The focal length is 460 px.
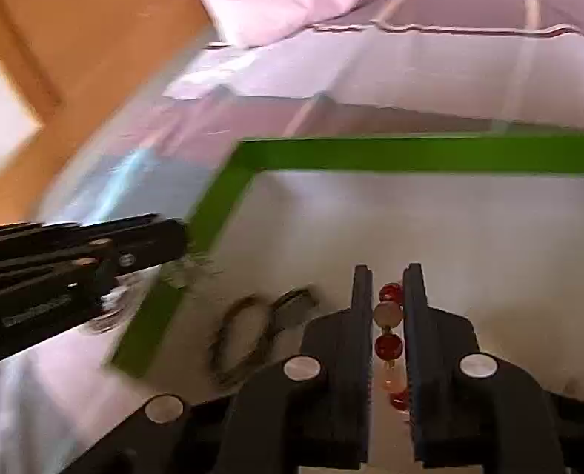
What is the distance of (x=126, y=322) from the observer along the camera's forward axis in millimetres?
282

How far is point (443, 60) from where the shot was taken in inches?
17.29

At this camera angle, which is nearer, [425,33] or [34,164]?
[425,33]

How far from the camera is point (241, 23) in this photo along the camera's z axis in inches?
23.98

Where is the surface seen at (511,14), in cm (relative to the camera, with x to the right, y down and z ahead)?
(25.2, -26.0, 44.3)

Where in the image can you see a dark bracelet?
[250, 333]

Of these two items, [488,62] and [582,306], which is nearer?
[582,306]

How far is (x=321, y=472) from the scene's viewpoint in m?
0.24

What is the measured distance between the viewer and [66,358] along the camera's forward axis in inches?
15.59

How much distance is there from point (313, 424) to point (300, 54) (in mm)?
563

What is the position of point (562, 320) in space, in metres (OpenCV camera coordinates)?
(0.154, 0.055, 0.231)

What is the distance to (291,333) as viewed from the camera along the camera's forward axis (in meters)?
0.31

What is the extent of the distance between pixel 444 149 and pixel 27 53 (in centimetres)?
55.4

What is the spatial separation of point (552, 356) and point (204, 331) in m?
0.24

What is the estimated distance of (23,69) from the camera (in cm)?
51.4

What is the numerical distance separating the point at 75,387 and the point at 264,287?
20.9 centimetres

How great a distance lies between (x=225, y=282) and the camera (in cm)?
35.7
